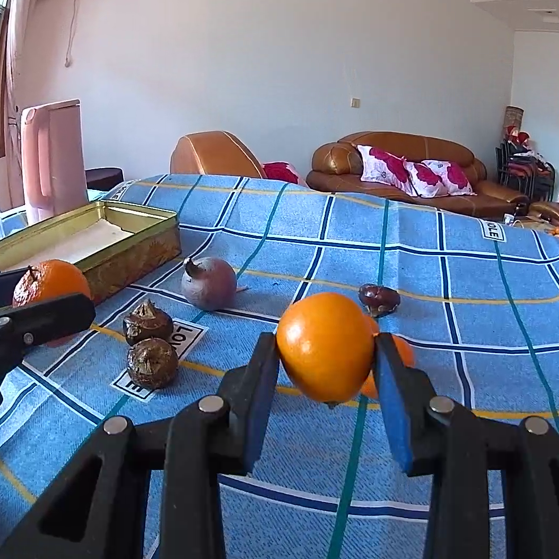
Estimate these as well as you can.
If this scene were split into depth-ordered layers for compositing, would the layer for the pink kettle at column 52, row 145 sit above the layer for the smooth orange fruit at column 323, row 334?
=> No.
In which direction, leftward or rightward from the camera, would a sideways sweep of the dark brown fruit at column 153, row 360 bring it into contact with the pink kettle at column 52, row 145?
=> Leftward.
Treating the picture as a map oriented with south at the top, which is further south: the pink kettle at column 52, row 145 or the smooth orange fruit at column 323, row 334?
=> The pink kettle.
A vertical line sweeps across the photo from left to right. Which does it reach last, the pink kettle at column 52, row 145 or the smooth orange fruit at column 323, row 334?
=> The smooth orange fruit.
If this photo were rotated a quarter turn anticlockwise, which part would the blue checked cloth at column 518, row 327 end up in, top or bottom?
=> Top.
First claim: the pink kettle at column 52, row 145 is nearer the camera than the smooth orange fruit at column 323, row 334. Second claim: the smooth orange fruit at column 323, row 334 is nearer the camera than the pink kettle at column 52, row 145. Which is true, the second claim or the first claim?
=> The second claim.
